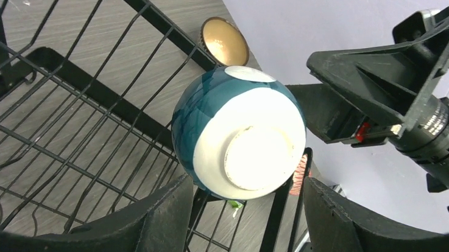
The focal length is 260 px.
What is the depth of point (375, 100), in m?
0.187
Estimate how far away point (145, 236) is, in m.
0.079
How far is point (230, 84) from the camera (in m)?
0.186
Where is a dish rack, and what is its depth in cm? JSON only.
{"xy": [100, 209], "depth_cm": 36.3}
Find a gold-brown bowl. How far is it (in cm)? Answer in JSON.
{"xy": [222, 39], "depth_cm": 55.2}
